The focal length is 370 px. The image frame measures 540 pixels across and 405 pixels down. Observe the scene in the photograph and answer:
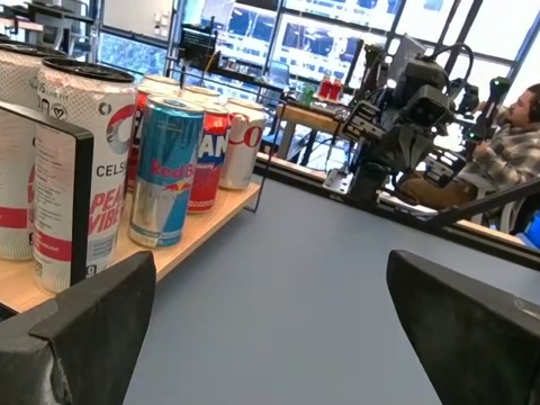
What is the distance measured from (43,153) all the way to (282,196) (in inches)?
22.84

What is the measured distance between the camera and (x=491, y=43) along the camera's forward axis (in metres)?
3.94

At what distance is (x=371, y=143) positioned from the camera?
2.017 feet

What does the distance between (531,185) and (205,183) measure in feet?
2.34

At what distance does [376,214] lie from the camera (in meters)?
0.81

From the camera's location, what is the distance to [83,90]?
0.645 ft

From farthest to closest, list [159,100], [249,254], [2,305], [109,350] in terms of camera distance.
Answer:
1. [249,254]
2. [159,100]
3. [2,305]
4. [109,350]

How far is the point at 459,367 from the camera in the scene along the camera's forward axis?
3.16 inches

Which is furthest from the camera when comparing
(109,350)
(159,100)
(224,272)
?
(224,272)

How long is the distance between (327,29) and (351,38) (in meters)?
0.26

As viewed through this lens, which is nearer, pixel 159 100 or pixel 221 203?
pixel 159 100

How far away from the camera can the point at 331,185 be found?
0.82m

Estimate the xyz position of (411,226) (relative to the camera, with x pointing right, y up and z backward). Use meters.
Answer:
(0.300, -0.052, -0.808)

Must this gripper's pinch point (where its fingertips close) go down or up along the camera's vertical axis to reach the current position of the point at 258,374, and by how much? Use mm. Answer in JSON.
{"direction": "down", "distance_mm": 128}

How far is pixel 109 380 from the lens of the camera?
0.243ft

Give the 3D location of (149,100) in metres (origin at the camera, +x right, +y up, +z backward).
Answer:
(-0.102, 0.086, -0.299)

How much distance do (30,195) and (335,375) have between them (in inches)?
11.81

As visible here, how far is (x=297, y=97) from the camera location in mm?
2484

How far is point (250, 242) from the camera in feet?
1.76

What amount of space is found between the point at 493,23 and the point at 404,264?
4.74 meters

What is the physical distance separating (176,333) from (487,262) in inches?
25.34

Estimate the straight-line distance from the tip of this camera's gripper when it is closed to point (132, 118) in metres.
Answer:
0.17

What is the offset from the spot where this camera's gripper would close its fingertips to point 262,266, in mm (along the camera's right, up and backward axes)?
(-11, -64, -375)

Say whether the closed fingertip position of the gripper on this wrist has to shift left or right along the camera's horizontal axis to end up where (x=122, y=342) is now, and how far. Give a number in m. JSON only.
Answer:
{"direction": "left", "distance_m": 0.034}

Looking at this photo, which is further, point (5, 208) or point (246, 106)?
point (246, 106)

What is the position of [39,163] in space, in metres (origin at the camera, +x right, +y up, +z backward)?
(-0.147, 0.025, -0.220)

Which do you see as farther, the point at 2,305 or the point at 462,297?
the point at 2,305
